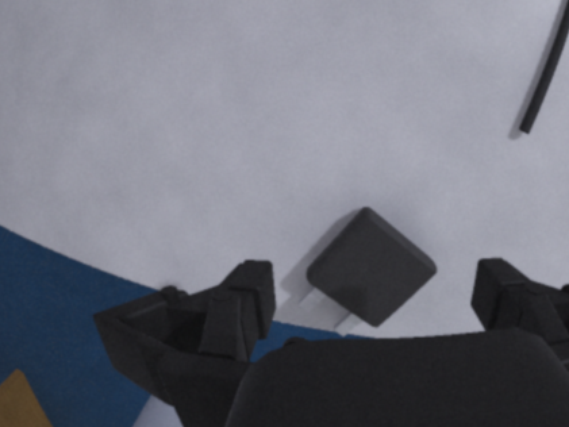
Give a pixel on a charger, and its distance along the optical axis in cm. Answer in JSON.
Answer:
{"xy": [368, 272], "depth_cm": 13.7}

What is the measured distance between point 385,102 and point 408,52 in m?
0.023

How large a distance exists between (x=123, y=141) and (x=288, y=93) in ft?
0.284

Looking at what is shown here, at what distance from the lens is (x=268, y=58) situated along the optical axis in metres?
0.130

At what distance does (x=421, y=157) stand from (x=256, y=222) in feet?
0.258

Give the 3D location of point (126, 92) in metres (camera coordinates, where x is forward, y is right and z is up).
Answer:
(0.145, -0.079, 0.057)

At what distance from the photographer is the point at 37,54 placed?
148 millimetres

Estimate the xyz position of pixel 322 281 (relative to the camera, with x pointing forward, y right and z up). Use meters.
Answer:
(0.142, 0.016, -0.029)

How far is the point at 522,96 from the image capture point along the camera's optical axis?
0.113 meters

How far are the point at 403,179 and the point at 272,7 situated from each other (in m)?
0.093

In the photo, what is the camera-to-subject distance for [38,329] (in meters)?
1.523

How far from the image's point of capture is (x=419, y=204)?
0.452 feet

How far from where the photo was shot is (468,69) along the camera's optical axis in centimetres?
11.5

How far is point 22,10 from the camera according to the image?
0.141m

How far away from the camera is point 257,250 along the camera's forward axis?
15.8 cm
